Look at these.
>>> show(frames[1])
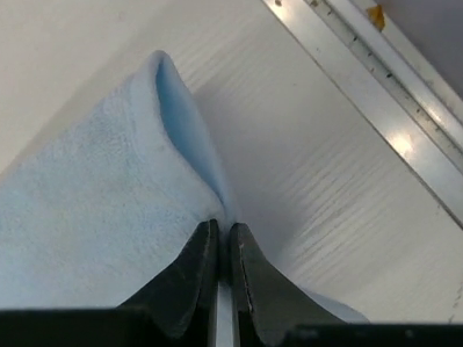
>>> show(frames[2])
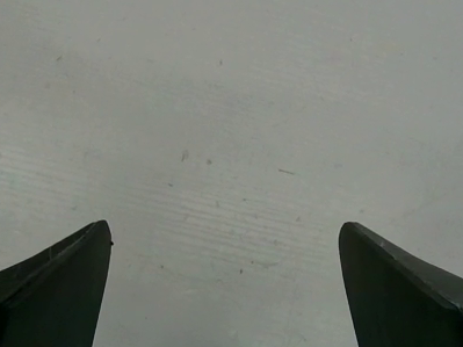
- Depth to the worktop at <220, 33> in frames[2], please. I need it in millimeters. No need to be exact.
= 298
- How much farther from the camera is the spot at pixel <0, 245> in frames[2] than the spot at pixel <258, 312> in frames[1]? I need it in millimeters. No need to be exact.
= 183
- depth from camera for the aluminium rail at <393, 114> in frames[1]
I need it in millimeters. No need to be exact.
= 265
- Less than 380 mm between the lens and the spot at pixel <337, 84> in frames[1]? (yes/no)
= Yes
